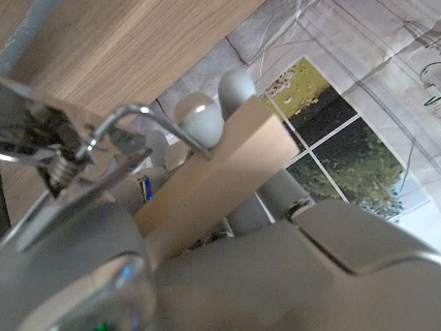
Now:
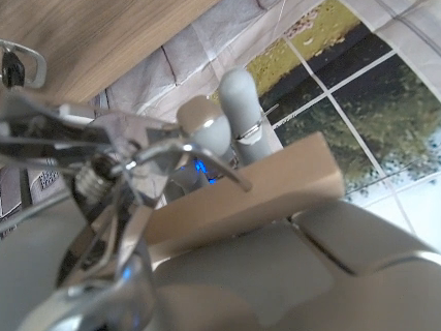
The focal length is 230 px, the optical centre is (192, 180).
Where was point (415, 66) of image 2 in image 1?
[376, 129]
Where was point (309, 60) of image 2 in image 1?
[290, 118]
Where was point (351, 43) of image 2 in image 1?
[324, 105]
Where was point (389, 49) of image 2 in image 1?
[355, 112]
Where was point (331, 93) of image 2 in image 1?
[311, 150]
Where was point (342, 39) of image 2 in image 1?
[316, 100]
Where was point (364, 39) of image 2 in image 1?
[334, 102]
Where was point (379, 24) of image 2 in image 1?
[345, 88]
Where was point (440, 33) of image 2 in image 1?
[392, 100]
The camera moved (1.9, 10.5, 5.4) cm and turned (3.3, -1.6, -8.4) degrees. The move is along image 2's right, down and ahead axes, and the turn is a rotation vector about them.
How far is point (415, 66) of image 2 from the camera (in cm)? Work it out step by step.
Match in image 1: (376, 129)
Lens distortion: small, but non-square pixels can throw off triangulation
Depth ≈ 24.8 cm
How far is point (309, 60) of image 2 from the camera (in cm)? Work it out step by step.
Match in image 1: (290, 118)
Lens distortion: small, but non-square pixels can throw off triangulation
Depth ≈ 31.2 cm
